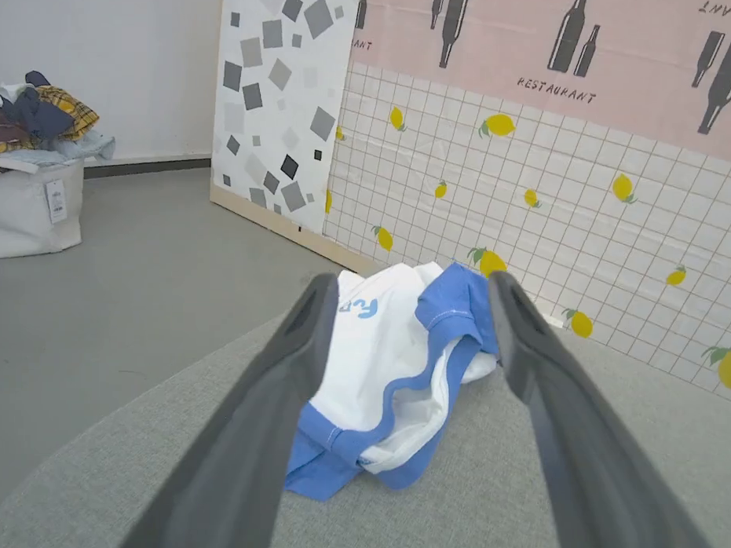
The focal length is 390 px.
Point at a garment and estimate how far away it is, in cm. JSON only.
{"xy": [414, 335], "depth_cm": 29.0}
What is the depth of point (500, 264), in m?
1.025
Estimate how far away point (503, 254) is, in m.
1.020
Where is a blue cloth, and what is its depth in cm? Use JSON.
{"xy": [451, 309], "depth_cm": 27.3}
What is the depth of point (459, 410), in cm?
32.8
